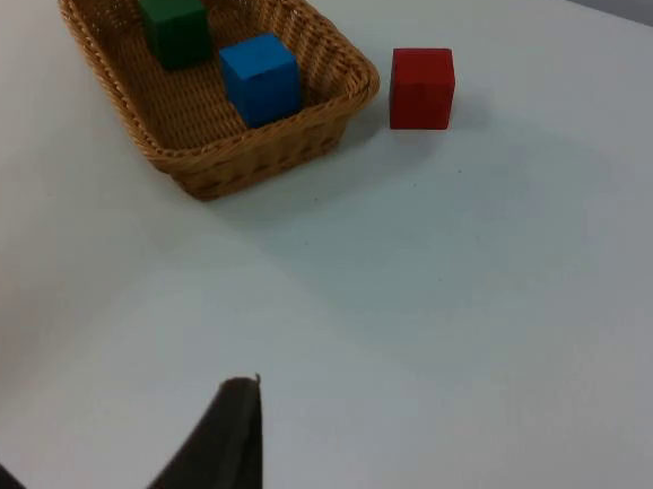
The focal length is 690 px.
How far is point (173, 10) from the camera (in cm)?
61.4
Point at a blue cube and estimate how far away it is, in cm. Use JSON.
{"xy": [260, 70], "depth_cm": 54.8}
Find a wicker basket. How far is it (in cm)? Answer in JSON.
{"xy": [176, 113], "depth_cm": 60.2}
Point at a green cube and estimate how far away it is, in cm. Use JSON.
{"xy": [174, 15], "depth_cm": 60.9}
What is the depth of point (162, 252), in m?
0.511
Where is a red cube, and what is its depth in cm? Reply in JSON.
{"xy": [423, 71], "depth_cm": 56.2}
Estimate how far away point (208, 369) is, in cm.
44.3
